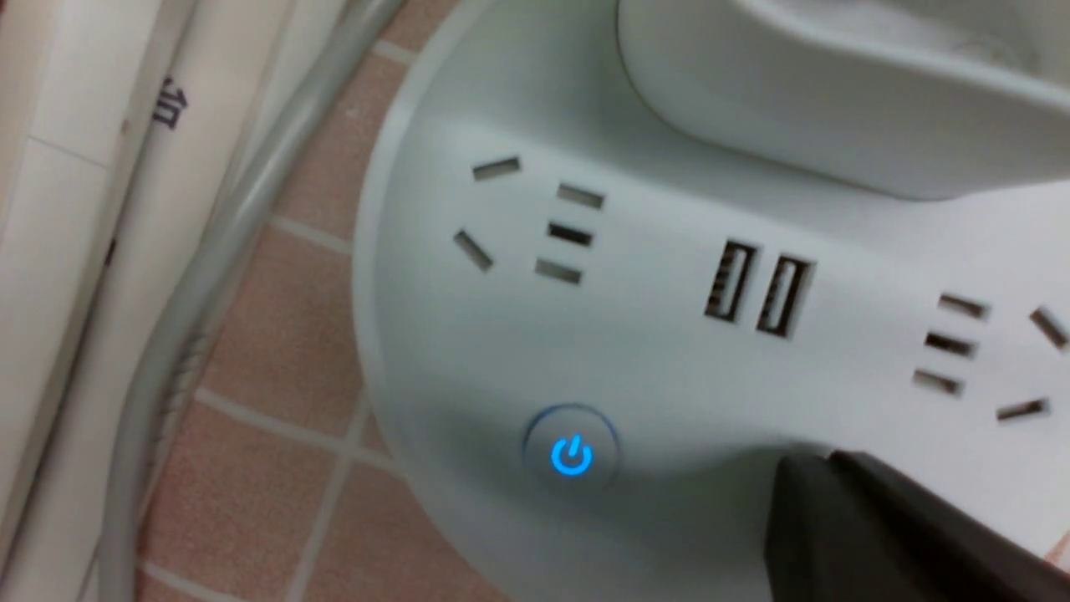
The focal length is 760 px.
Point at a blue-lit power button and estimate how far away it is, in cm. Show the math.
Pixel: (570, 444)
Opposite edges: (524, 446), (617, 446)
Apparent size = 617 - 524 = 93 px
Actual size: about 1.5 cm
Depth = focal length * actual size / apparent size = 760 * 1.5 / 93 = 12.3 cm
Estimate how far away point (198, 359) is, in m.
0.156
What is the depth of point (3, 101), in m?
0.119
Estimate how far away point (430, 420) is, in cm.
12.8
